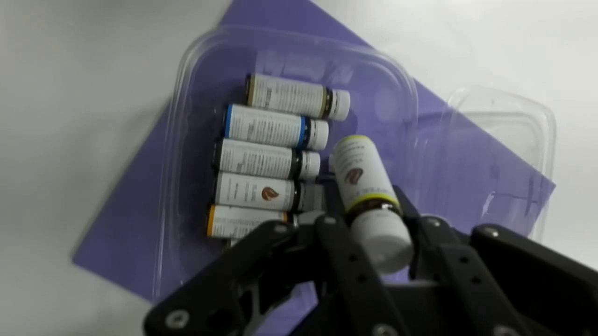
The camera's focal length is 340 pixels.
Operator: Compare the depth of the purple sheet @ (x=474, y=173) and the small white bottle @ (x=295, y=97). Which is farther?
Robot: Probably the purple sheet.
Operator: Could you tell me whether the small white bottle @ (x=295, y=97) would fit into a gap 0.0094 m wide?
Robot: no
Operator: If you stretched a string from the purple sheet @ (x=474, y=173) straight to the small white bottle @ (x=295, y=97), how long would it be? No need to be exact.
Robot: It comes to 0.17 m.
